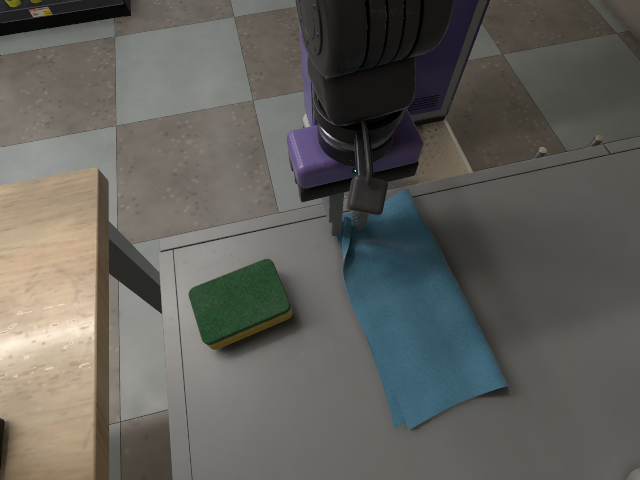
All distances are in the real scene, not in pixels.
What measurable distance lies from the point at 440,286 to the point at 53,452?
41.9 cm

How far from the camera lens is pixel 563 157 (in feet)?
1.746

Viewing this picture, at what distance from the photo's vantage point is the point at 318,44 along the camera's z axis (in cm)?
22.5

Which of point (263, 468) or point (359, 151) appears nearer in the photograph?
point (359, 151)

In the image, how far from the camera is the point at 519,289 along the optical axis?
44.8cm

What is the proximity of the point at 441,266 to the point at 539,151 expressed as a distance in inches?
11.45

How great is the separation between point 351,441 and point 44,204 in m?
0.466

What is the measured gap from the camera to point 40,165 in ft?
5.363

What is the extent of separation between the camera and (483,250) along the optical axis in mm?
470

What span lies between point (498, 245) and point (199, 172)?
4.466 feet

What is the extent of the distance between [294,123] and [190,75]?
578 mm

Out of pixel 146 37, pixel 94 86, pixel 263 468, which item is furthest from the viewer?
pixel 146 37

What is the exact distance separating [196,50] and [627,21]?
2.116 m

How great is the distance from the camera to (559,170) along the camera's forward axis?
0.520 m

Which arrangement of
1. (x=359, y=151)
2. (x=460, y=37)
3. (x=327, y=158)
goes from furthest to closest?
1. (x=460, y=37)
2. (x=327, y=158)
3. (x=359, y=151)

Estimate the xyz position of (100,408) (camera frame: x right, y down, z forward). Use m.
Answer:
(-0.224, 0.172, 0.406)

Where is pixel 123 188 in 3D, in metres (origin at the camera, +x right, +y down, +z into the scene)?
(-0.778, -0.204, 1.578)

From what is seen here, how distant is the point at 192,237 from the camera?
19.11 inches

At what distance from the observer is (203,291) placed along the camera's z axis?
0.418m

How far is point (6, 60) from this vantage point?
6.303 feet

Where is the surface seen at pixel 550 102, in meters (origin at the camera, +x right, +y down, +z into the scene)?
(1.013, -0.604, 1.753)

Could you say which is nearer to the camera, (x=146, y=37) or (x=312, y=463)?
(x=312, y=463)

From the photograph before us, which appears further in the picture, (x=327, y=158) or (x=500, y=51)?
(x=500, y=51)
